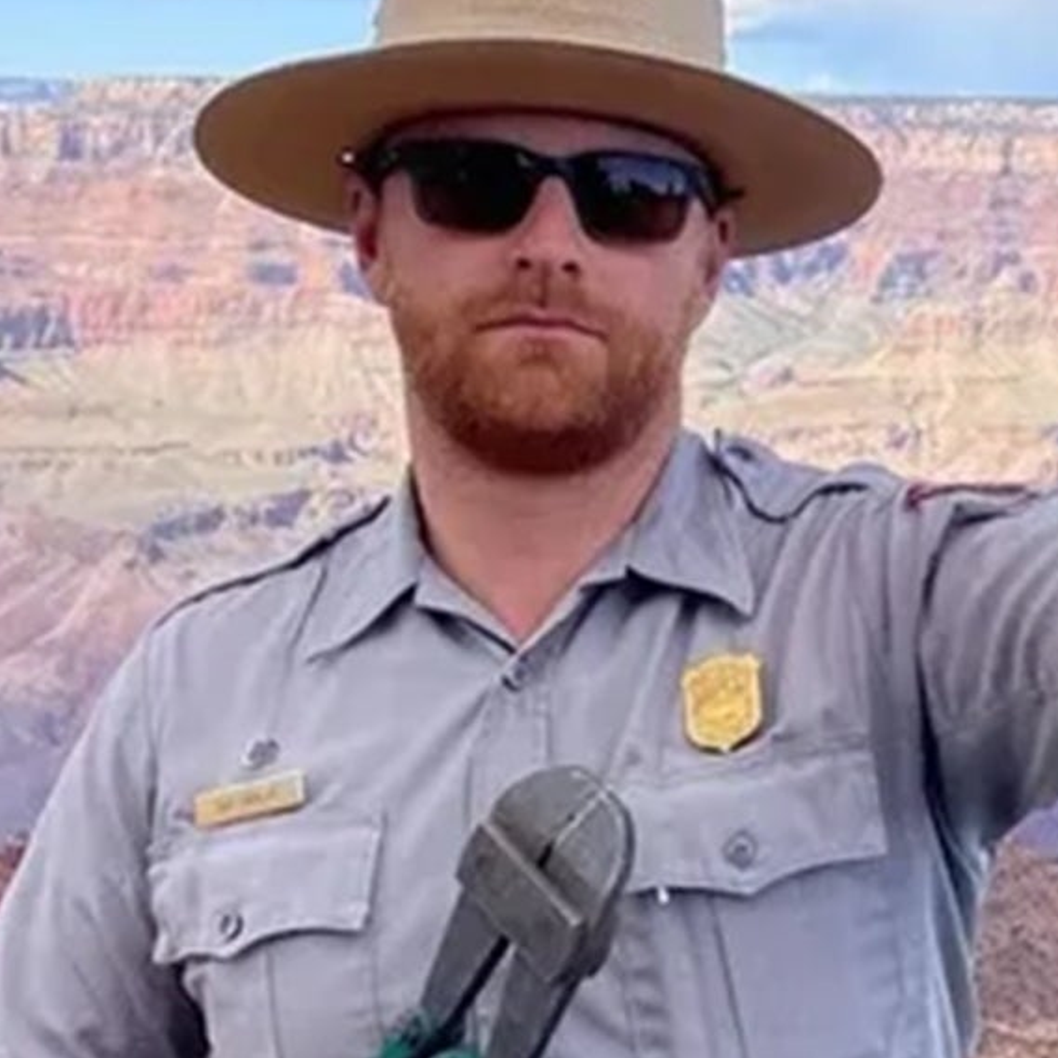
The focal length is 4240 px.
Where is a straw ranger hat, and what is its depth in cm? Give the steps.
Pixel: (542, 56)
Edge pixels: (218, 90), (876, 162)
Size in the image = √((876 - 218)² + (162 - 90)²) = 662 px
Physical size ≈ 28.6 cm
Distance from the camera = focal length · physical size / size in the image = 4240 · 28.6 / 662 = 183.2 cm
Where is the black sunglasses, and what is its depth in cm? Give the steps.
Pixel: (519, 175)
Edge pixels: (352, 164), (731, 198)
Size in the image = √((731 - 352)² + (198 - 164)²) = 381 px
Physical size ≈ 16.4 cm
Distance from the camera = focal length · physical size / size in the image = 4240 · 16.4 / 381 = 182.5 cm
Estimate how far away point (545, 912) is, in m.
1.656
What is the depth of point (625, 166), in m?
1.821
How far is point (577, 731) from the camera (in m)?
1.813
